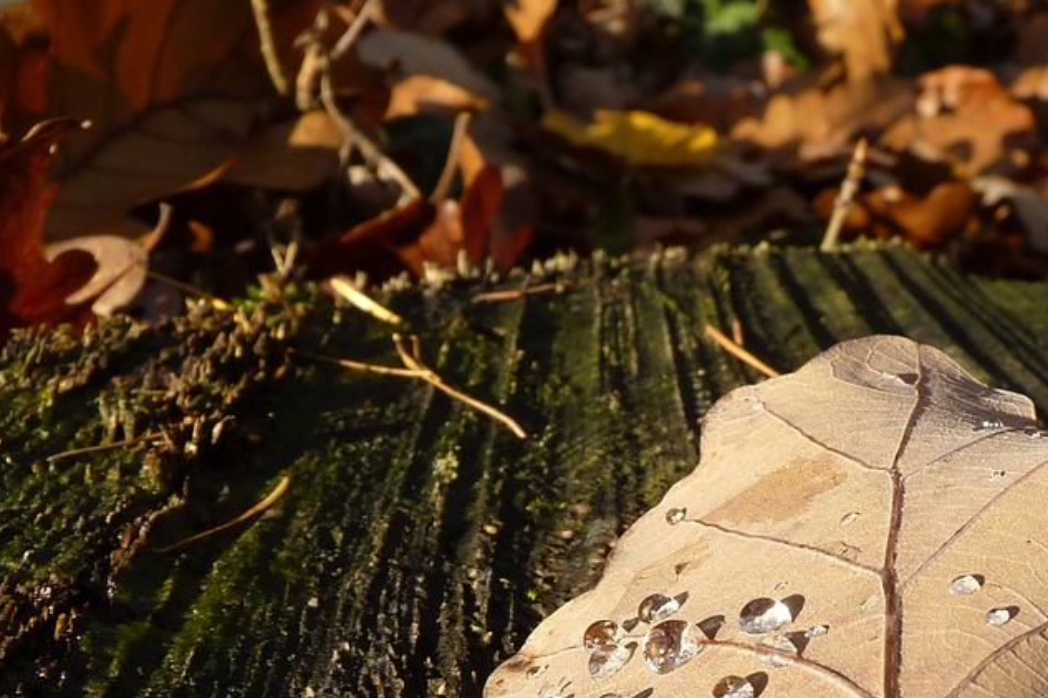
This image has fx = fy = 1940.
How much distance separates the camera from the dry oak leaf at (151,35)? No need to be exact. Answer: Somewhere near 43 cm.
Depth ordering question: pixel (173,37) in front of the yellow leaf at (638,138) relative to the camera? Return a boolean. Answer: true
Of pixel (485,533) and pixel (295,126), which one is farther from the camera? Answer: Pixel (295,126) is more distant.
What distance is pixel (411,500) from the camera at? No need to be exact. Answer: Its depth is about 34 cm.
How far is the dry oak leaf at (151,35) to the yellow leaf at (638,138)? No need to be exact. Answer: About 18 cm apart.
